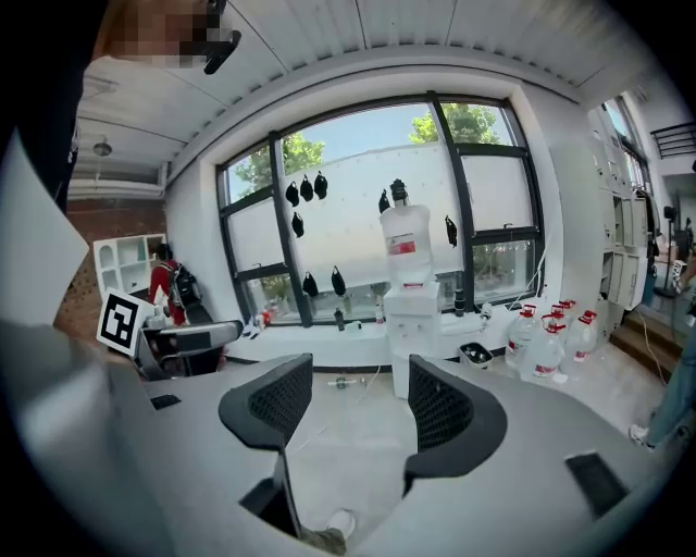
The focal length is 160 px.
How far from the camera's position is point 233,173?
1.57 m

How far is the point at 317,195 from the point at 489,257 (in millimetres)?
1786

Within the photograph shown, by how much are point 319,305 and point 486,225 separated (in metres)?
1.84

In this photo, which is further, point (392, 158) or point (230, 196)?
point (230, 196)

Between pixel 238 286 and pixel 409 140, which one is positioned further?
pixel 238 286

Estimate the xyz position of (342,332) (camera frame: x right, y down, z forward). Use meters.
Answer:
(-0.137, 0.525, 1.524)

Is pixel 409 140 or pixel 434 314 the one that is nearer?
pixel 434 314

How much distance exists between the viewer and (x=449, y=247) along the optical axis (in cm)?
138.2

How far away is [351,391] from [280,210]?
1794 millimetres

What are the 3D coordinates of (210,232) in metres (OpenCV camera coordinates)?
(-1.684, -0.522, 1.500)

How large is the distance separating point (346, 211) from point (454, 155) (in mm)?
1113

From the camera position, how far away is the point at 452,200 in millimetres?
1286

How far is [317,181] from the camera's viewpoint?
4.667 feet

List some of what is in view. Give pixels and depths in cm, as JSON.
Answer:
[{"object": "dispenser", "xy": [405, 321], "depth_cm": 90.2}]

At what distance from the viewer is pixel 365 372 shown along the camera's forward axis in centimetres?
140.7

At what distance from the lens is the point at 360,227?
1483mm

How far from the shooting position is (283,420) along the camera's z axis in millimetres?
61

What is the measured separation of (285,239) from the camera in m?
1.55
